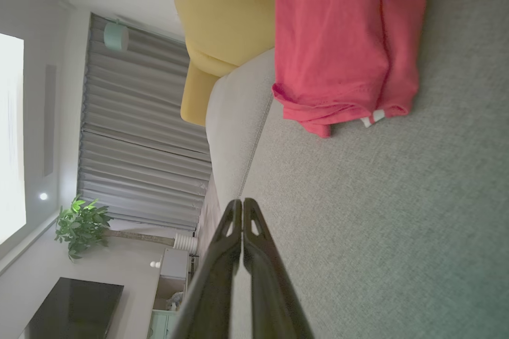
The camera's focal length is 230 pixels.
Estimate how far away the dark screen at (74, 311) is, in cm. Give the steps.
True size ≈ 72.9 cm
Edge pixels: (39, 307), (113, 317)
Size in the image = √((113 − 39)² + (317 − 307)²) = 75 px
Distance from the camera = focal length × true size / size in the image = 230 × 72.9 / 75 = 223.6 cm
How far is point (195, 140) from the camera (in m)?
3.785
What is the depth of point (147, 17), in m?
2.315
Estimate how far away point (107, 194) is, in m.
3.897
